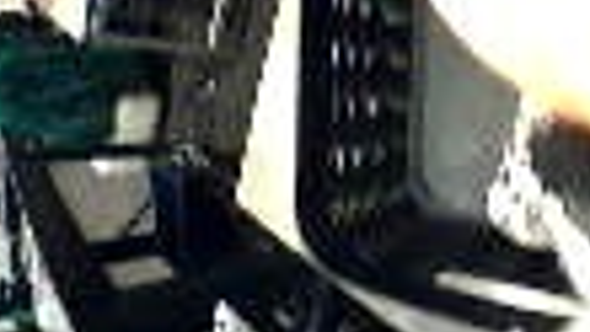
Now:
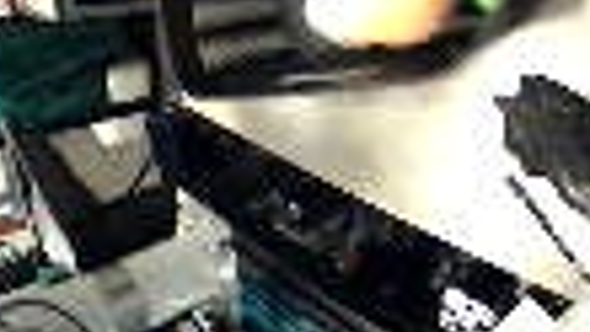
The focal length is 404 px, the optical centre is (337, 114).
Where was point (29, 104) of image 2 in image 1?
[31, 121]
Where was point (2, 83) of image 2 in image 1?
[8, 92]
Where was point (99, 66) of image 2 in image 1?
[109, 94]
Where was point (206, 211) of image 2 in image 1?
out of view
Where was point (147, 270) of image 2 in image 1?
out of view
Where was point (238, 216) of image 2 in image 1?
out of view
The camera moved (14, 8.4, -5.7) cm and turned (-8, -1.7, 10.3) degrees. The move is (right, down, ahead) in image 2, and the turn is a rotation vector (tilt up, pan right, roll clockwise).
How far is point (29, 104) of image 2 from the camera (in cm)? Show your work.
Match in image 1: (31, 121)
Lens distortion: too large to triangulate
Depth by eye ≈ 162.9 cm
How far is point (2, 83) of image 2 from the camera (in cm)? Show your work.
Match in image 1: (8, 92)
Lens distortion: too large to triangulate
Depth by eye ≈ 152.5 cm
